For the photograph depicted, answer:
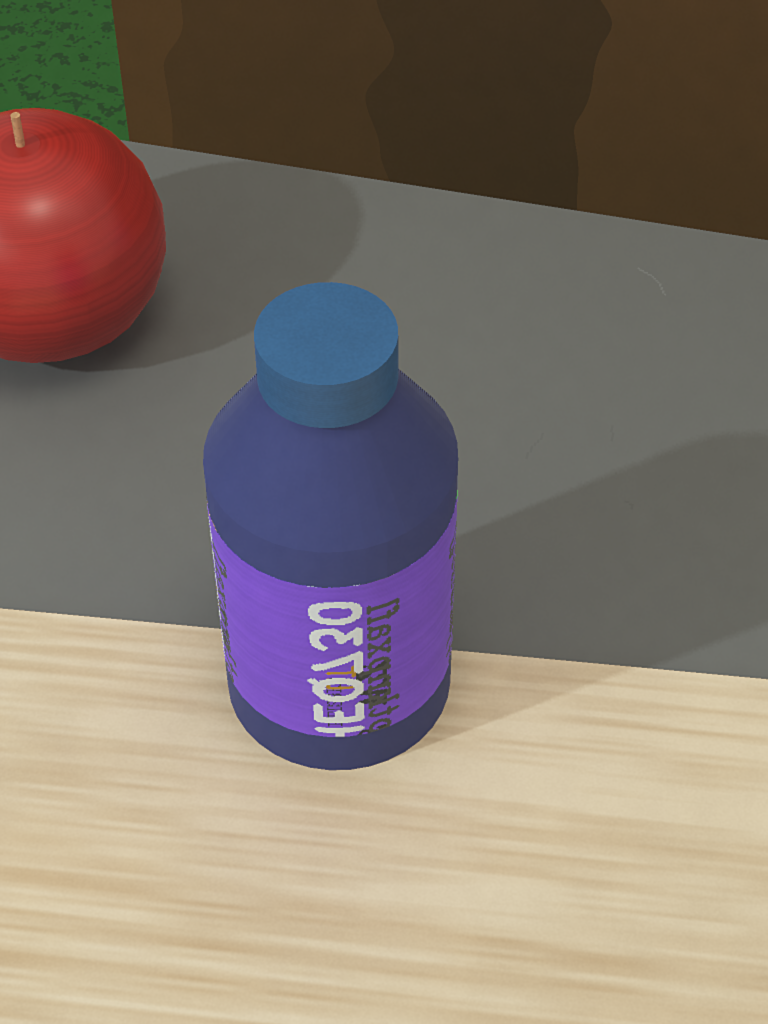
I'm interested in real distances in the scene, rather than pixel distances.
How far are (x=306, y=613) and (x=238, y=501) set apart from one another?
0.031m

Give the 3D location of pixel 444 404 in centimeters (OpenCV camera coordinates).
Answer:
(1.7, -3.1, 58.0)

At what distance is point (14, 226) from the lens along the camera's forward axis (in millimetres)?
541

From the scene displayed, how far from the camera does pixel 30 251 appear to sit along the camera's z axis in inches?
21.35

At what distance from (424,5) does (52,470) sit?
14.22 inches

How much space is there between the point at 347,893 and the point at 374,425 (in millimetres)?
119

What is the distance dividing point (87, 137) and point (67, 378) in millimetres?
71

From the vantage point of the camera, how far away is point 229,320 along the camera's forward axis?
60.2cm

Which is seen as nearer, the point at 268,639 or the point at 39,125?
the point at 268,639

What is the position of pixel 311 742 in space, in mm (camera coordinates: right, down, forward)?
(-18, 56, 490)

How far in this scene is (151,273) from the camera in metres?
0.569

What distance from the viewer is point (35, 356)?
0.568m

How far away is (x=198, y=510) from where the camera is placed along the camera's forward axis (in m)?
0.556

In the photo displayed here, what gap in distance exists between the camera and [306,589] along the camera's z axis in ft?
1.455

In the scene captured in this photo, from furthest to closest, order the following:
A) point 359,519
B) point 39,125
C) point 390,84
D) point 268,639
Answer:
point 390,84 → point 39,125 → point 268,639 → point 359,519

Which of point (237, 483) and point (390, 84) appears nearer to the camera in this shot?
point (237, 483)

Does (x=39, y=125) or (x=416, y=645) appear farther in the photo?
(x=39, y=125)

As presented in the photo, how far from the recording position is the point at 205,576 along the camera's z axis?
1.775 feet

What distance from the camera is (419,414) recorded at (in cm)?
43.9

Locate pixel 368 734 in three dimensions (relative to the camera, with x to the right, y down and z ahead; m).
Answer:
(-0.004, 0.053, 0.488)

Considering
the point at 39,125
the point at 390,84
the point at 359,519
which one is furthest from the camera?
the point at 390,84

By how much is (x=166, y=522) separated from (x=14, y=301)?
0.237 ft

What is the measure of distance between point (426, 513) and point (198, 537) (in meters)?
0.126
